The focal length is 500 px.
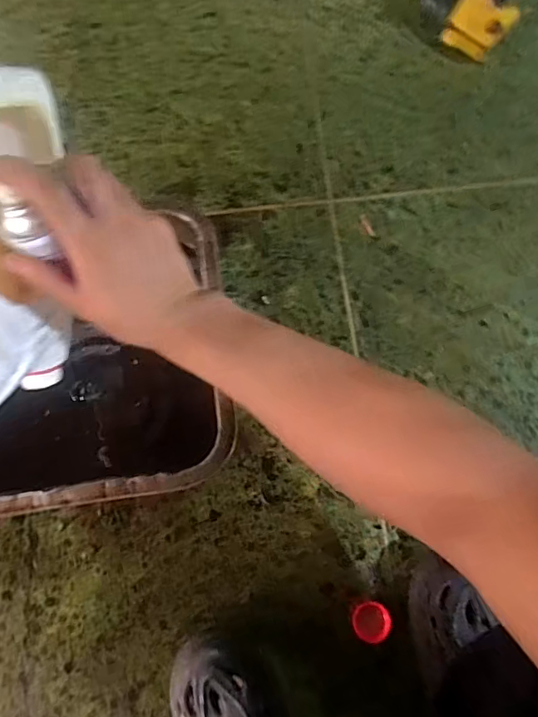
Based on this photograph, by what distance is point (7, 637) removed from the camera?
61.7 cm

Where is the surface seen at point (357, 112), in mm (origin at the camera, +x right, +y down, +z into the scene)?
(141, -388, 789)

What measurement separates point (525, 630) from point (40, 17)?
104.5 centimetres

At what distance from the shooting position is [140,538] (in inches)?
25.32

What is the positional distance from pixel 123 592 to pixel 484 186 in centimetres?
76.8

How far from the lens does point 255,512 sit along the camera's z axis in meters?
0.65

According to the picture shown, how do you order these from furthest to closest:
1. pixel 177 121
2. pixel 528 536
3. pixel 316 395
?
pixel 177 121, pixel 316 395, pixel 528 536

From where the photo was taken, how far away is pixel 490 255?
0.73 m

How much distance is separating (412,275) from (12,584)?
2.230 feet

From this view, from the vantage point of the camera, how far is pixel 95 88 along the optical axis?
31.92 inches

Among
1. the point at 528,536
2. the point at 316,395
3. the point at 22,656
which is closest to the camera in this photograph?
the point at 528,536

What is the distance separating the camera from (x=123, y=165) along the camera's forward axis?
76.7 cm

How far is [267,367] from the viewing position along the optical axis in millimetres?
335

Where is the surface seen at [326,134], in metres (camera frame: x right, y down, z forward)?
(0.091, -0.354, 0.790)

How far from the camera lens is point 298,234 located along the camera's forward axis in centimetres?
74.9

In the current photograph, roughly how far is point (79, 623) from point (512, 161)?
894 mm

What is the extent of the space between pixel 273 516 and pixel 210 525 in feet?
0.27

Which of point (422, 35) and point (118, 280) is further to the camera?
point (422, 35)

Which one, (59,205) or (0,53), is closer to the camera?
(59,205)

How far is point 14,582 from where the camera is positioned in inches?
24.93

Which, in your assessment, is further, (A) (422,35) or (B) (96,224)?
(A) (422,35)

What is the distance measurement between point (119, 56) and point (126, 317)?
67.2cm

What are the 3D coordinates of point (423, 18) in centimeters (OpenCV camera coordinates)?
(25.1, -55.1, 81.2)
